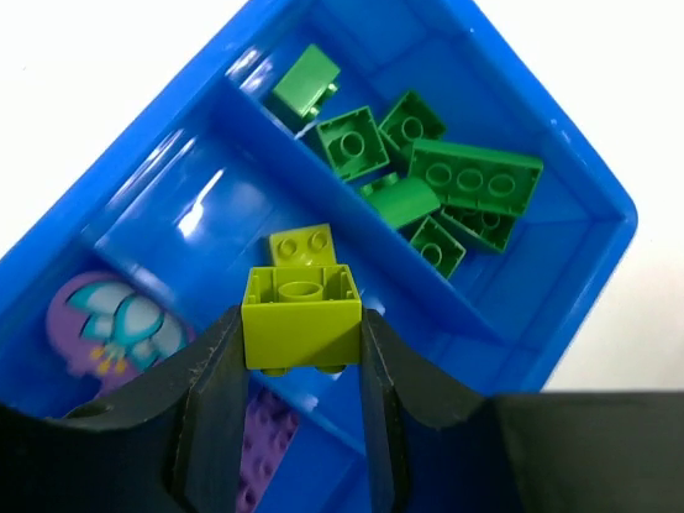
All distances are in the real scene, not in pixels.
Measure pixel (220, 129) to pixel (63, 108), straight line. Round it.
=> 0.07 m
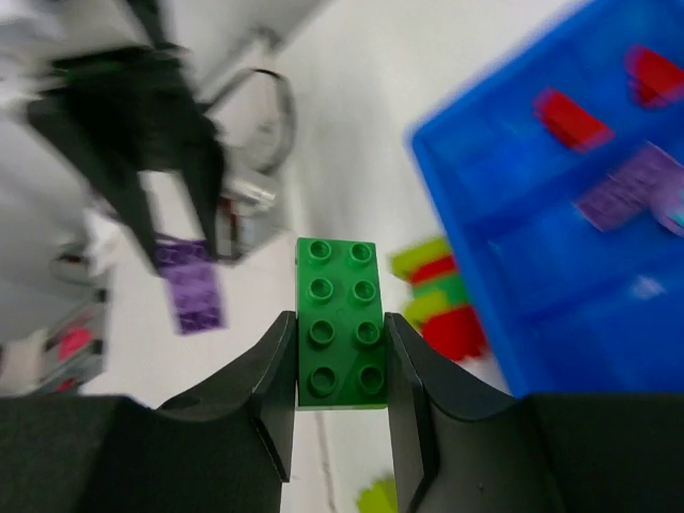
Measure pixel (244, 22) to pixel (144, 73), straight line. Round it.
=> 0.64 m
